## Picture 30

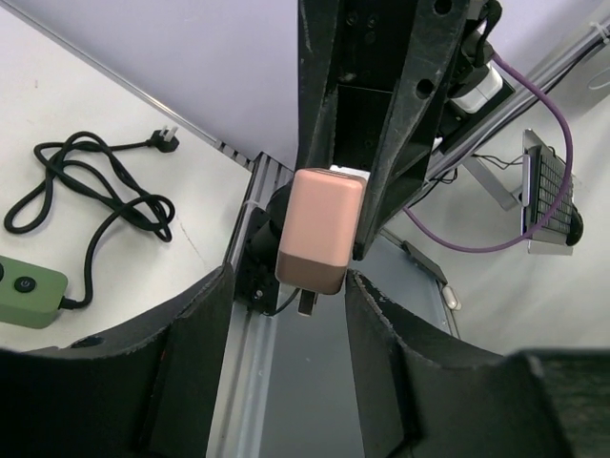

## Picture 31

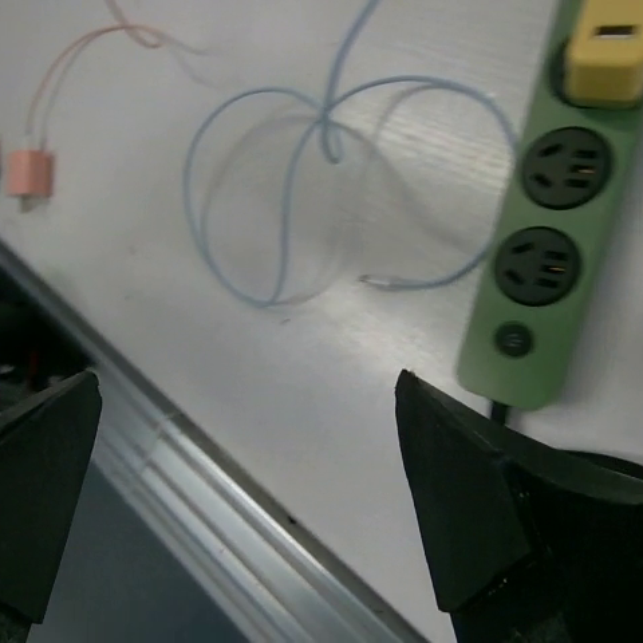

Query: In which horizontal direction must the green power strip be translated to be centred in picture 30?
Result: right
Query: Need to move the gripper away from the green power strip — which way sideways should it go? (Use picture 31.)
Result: left
